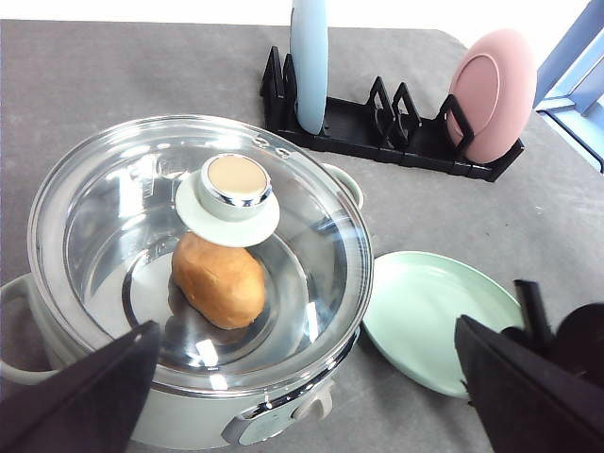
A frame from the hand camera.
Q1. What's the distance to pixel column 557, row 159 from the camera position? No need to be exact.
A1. ~876 millimetres

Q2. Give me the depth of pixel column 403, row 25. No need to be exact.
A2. ~1032 millimetres

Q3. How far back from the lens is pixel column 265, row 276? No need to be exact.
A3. ~423 millimetres

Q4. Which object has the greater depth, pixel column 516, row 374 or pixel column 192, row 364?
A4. pixel column 192, row 364

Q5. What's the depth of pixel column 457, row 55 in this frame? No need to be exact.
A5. ~1046 millimetres

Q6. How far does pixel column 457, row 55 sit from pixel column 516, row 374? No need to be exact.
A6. ~1095 millimetres

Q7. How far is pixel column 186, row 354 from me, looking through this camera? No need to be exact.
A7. ~361 millimetres

